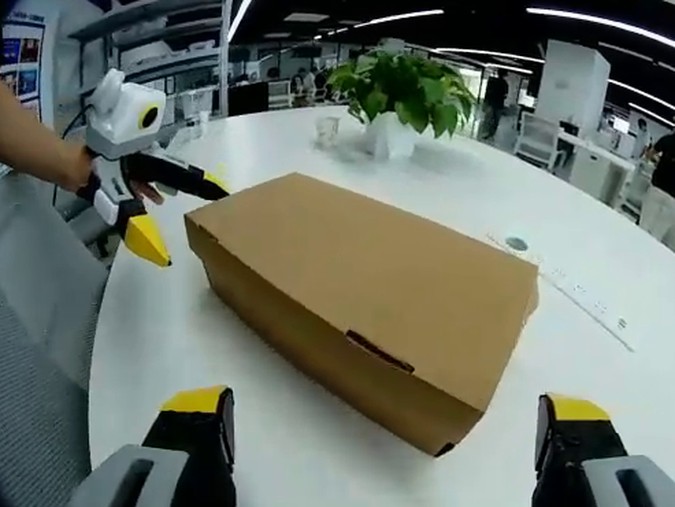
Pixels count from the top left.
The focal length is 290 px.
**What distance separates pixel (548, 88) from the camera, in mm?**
The camera is 3485 millimetres from pixel (548, 88).

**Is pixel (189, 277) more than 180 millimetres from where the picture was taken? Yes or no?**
yes

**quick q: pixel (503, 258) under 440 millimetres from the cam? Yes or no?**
yes

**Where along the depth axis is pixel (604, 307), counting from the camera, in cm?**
26.8 centimetres, roughly.

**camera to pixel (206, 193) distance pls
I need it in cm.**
About 31.2 centimetres from the camera.

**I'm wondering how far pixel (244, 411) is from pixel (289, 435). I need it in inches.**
I'd say 1.6 inches.

